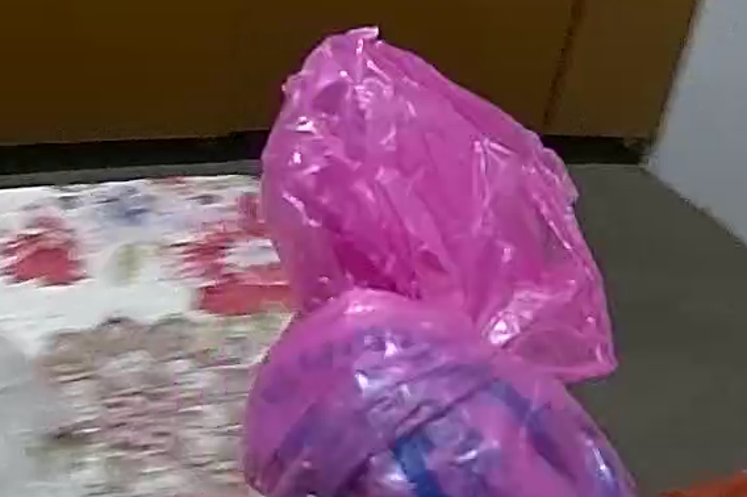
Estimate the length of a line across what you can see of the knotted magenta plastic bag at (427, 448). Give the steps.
Actual span ≈ 4.2 cm
Endpoints: (249, 477), (594, 423)
Span in the image = √((594 - 249)² + (477 - 423)²) = 349 px
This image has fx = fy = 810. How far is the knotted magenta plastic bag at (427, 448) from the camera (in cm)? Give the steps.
Distance = focal length · actual span / span in the image = 810 · 4.2 / 349 = 9.7 cm
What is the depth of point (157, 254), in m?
0.406
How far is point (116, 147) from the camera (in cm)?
157.5
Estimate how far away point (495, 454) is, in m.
0.090
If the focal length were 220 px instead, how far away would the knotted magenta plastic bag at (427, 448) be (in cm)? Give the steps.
Distance = focal length · actual span / span in the image = 220 · 4.2 / 349 = 2.6 cm
